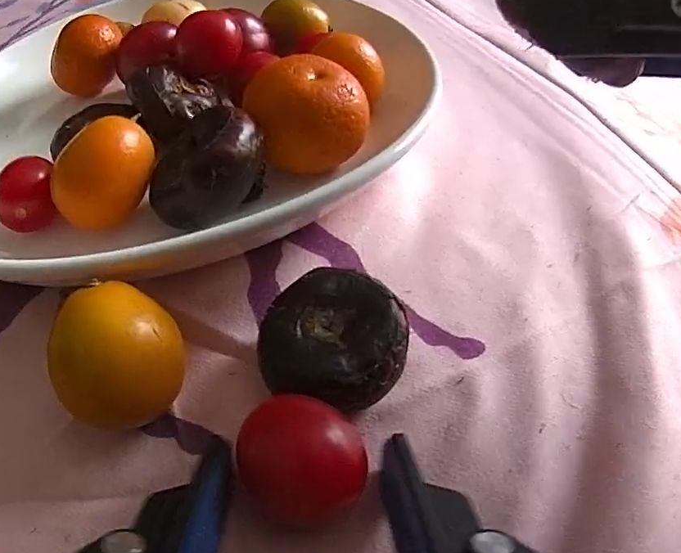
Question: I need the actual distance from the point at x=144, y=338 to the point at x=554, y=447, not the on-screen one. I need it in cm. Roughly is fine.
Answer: 11 centimeters

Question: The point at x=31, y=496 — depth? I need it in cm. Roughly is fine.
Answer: 11 centimeters

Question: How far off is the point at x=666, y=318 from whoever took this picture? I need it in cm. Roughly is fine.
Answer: 16 centimeters

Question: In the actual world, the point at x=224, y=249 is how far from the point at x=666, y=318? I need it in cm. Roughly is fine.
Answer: 16 centimeters

